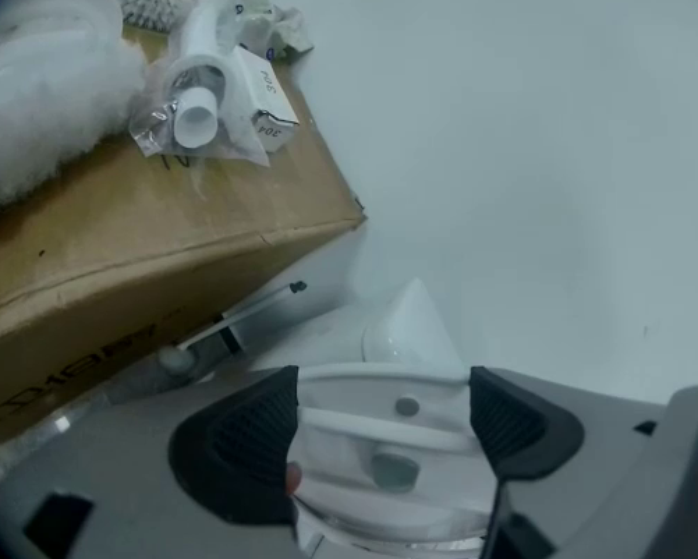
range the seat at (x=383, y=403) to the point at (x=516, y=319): 28.1 cm
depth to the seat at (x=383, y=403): 12.0 cm
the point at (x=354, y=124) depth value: 28.4 cm
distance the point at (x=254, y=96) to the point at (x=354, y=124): 17.6 cm
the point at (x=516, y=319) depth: 26.6 cm
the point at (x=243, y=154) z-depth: 15.3 cm
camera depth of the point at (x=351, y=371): 12.5 cm
